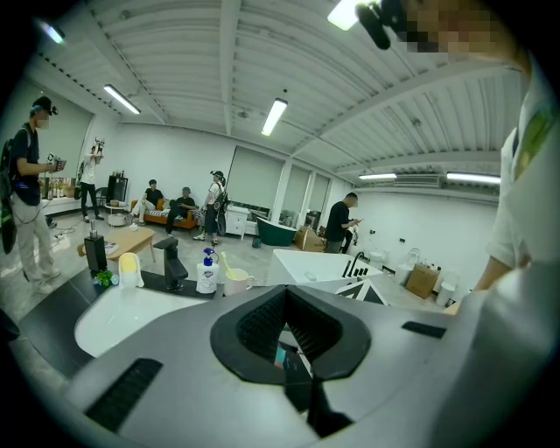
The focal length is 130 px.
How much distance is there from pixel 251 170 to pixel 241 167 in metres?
0.319

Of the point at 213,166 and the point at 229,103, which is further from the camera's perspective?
the point at 213,166

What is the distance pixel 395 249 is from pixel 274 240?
3.606 metres

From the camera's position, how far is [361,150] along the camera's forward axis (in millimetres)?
2633

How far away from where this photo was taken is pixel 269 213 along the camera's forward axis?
13.696 ft

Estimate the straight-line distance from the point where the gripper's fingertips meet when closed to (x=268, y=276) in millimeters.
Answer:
1605

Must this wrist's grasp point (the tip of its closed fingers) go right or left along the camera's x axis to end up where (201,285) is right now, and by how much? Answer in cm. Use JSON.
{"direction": "left", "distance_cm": 28.2}

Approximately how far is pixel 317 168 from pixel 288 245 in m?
2.793

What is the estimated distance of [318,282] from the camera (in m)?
1.045

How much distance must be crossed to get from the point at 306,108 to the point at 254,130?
172.5cm

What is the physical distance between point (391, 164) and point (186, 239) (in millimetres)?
4806

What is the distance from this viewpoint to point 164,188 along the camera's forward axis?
109.54 inches

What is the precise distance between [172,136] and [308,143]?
11.984 feet

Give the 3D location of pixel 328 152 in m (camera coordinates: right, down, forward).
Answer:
(1.272, -1.905, 3.261)

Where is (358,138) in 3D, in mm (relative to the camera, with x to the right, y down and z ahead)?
(1572, -1724, 2232)

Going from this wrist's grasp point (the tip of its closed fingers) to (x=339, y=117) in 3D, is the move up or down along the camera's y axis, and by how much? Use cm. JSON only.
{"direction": "up", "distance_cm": 184.5}

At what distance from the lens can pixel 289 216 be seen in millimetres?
4342

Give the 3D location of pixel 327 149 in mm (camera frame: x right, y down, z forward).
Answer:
(1186, -1901, 3078)

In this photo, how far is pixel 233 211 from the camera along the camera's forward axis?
3.098m

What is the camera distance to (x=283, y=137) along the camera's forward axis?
3.118m

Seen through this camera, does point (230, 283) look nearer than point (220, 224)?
Yes

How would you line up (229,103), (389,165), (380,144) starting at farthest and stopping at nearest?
(389,165) > (380,144) > (229,103)

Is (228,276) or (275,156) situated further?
(275,156)

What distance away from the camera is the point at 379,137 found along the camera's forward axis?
193.1cm

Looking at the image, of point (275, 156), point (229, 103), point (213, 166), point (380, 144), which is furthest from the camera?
point (275, 156)

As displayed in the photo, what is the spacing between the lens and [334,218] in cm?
210.8

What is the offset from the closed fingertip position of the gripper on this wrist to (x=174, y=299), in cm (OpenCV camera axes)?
(-36.0, 20.2, 21.4)
